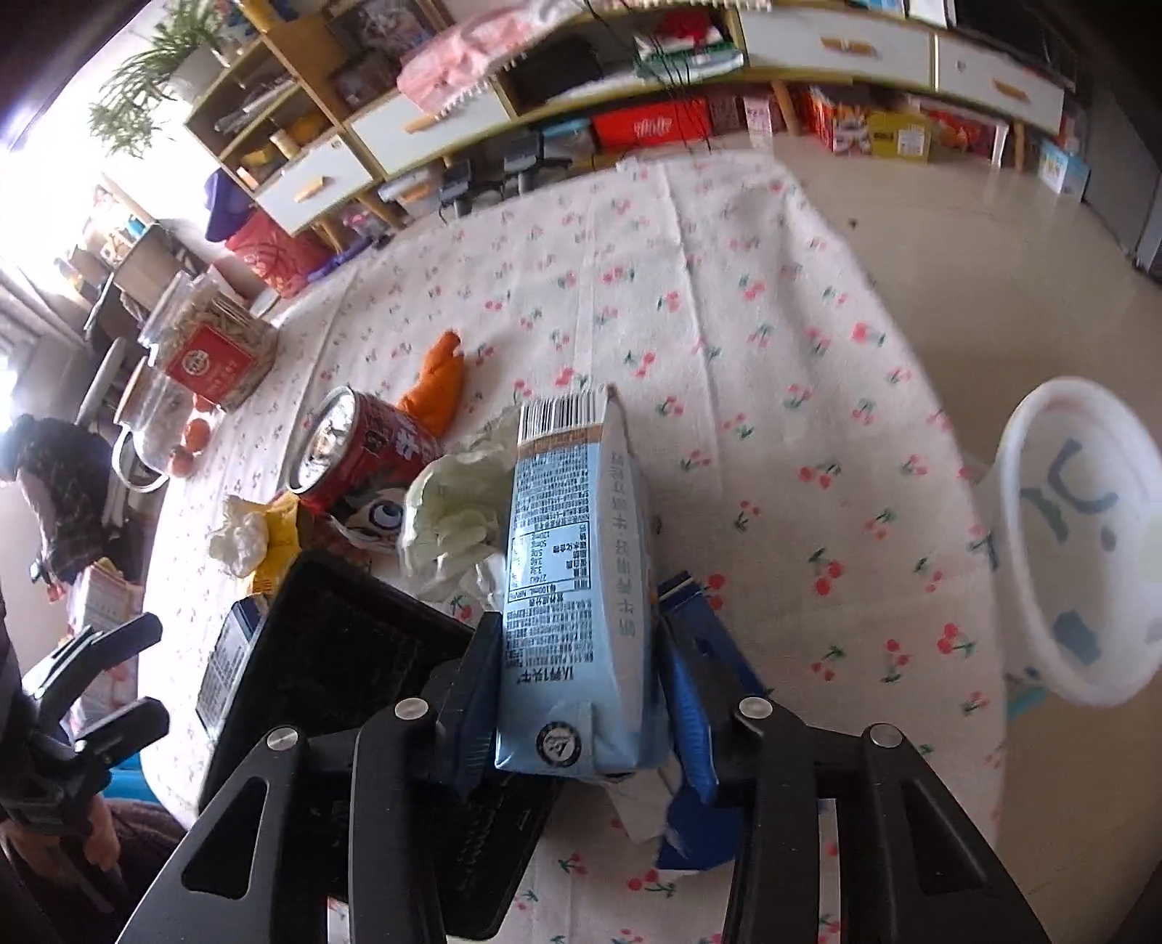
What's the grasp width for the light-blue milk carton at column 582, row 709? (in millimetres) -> 37mm
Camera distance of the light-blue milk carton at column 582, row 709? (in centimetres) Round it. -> 9cm
